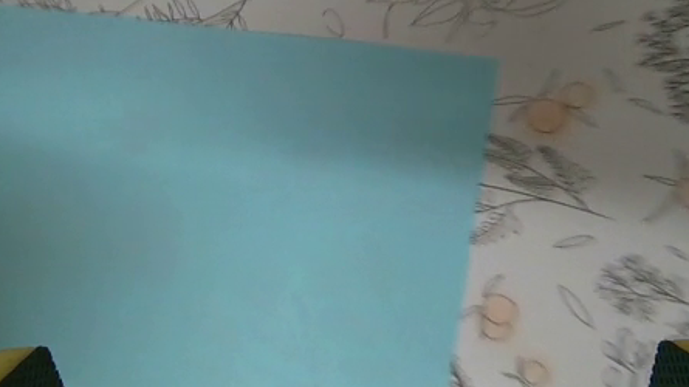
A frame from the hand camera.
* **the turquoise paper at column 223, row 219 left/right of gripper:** Left
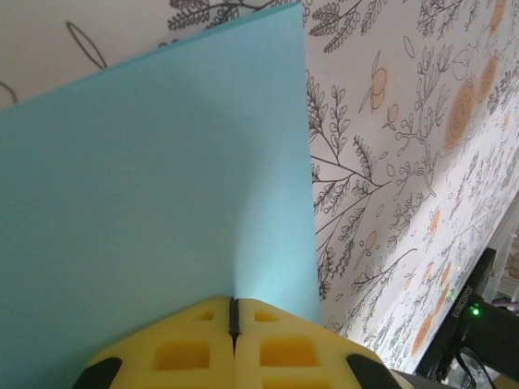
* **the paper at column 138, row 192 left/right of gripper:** Left
